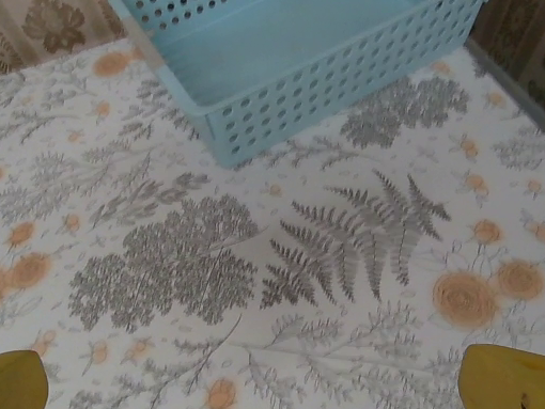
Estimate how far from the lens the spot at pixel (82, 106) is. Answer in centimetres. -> 41.6
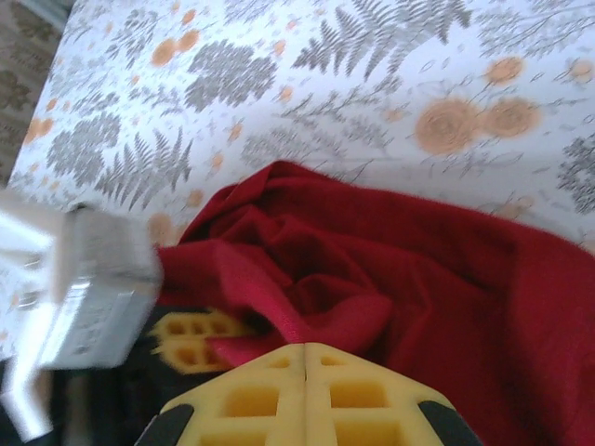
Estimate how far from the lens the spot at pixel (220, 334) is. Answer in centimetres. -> 18.9
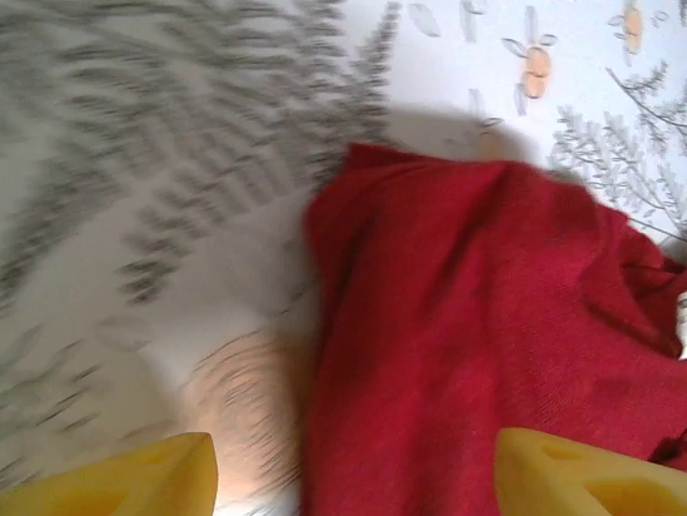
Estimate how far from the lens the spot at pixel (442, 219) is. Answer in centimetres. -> 11.5
